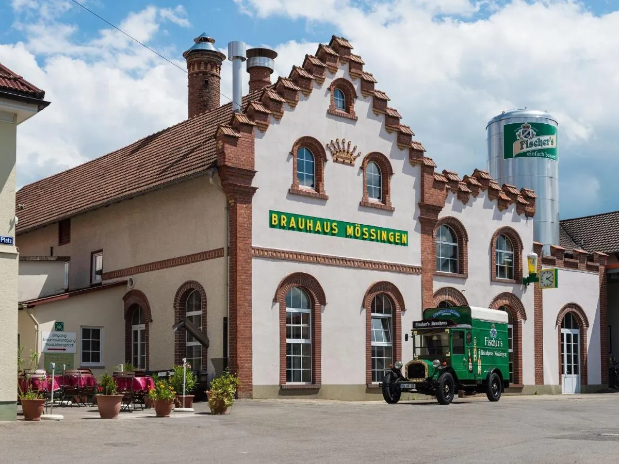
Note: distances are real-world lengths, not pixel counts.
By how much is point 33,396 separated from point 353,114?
49.5 ft

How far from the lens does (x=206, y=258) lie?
2658 centimetres

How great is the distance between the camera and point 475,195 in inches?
1310

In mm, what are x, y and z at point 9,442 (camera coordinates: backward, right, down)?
(-14391, -4811, 3371)

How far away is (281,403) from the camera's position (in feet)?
78.9

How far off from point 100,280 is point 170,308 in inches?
194

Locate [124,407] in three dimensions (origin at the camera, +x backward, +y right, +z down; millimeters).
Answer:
(-22103, -4566, 4324)

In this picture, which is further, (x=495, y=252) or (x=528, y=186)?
(x=528, y=186)

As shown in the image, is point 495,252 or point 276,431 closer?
point 276,431

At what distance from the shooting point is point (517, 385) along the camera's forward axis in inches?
1322

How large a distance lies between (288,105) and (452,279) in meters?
9.23

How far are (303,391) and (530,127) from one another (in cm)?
2051

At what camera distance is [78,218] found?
33.2 metres

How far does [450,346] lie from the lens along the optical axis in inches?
999

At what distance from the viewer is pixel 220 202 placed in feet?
86.0

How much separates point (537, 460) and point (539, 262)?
23821 millimetres

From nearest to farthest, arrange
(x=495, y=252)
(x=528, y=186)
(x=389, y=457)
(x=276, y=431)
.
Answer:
(x=389, y=457)
(x=276, y=431)
(x=495, y=252)
(x=528, y=186)

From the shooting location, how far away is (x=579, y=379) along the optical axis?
36.5 m

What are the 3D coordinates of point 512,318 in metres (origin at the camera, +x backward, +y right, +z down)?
(-34.23, 7.74, 3.29)

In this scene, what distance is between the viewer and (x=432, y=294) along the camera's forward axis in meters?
30.8

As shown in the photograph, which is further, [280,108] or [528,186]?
[528,186]

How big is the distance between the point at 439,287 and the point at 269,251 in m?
7.87

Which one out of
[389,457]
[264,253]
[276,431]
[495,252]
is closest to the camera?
[389,457]
